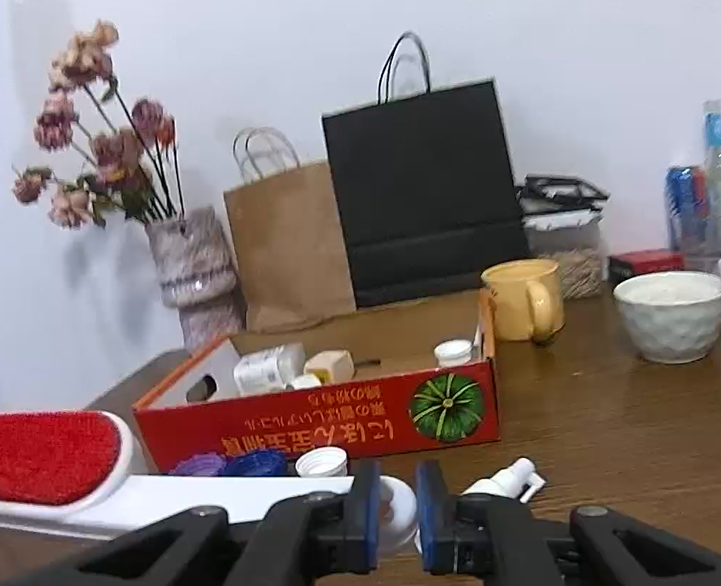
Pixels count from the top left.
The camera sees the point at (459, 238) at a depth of 72.7 centimetres.
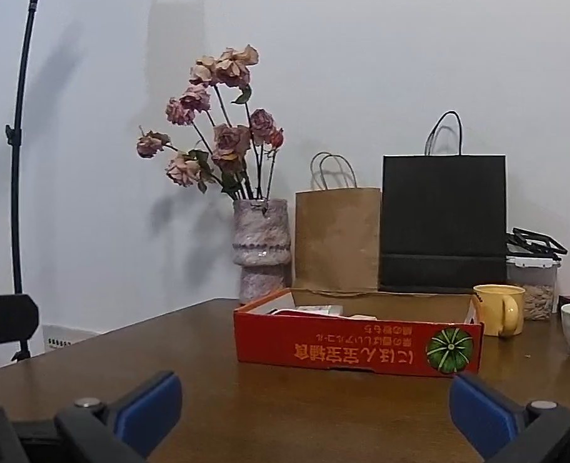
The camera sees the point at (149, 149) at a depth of 107.8 centimetres.
